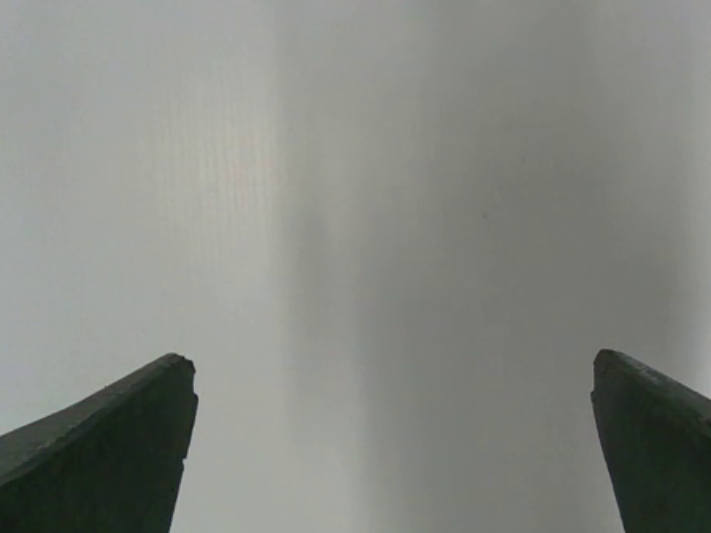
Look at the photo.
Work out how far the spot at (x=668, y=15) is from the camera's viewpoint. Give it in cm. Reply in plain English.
The spot at (x=668, y=15) has a depth from the camera of 22 centimetres.
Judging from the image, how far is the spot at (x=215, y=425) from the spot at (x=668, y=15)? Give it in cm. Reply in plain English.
The straight-line distance between the spot at (x=215, y=425) and the spot at (x=668, y=15) is 24 centimetres.
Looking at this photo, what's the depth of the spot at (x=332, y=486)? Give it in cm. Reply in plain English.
The estimated depth of the spot at (x=332, y=486) from the camera is 27 centimetres.
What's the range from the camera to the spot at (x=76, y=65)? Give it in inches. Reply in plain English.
The distance between the lens and the spot at (x=76, y=65) is 13 inches.
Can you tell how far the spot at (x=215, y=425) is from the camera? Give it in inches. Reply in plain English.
From the viewpoint of this photo, the spot at (x=215, y=425) is 12 inches away.
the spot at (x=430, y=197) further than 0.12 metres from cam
Yep.
